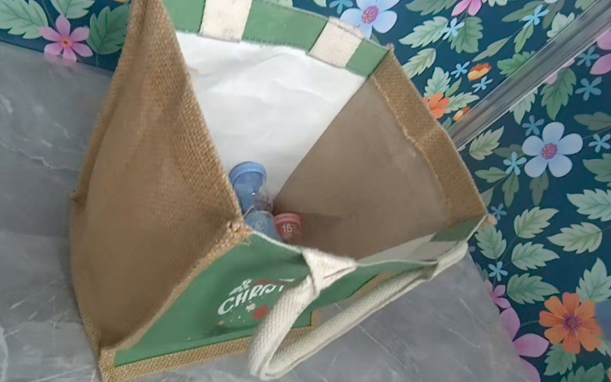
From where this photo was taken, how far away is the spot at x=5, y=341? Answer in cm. ~28.3 cm
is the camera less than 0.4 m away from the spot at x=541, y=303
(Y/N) N
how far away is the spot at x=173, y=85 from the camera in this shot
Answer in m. ~0.213 m
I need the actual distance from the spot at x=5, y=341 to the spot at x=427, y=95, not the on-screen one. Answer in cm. ~72.7 cm
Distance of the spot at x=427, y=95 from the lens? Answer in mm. ~786 mm
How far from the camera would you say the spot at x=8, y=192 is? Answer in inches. ~13.6 in
